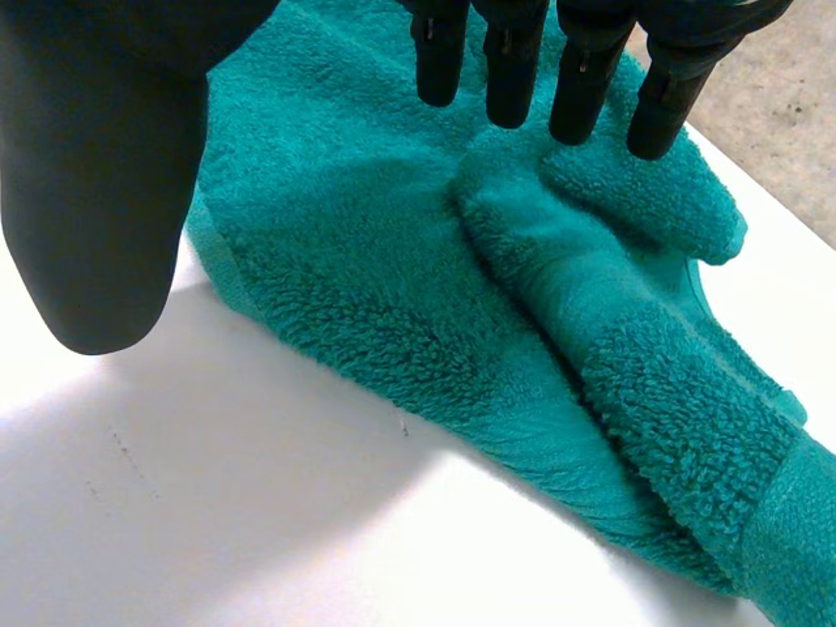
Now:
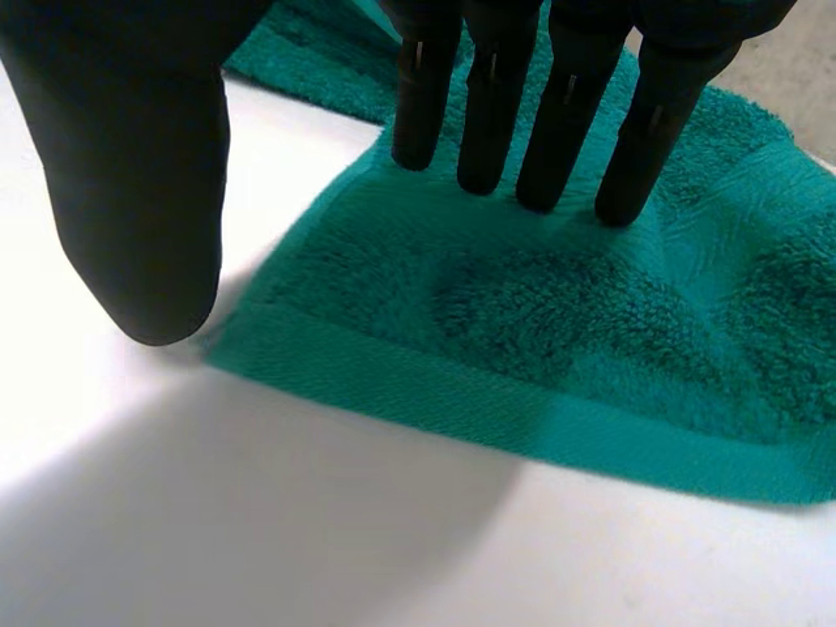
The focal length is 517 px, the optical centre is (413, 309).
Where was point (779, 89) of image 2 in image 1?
[806, 171]
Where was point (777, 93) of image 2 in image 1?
[804, 175]
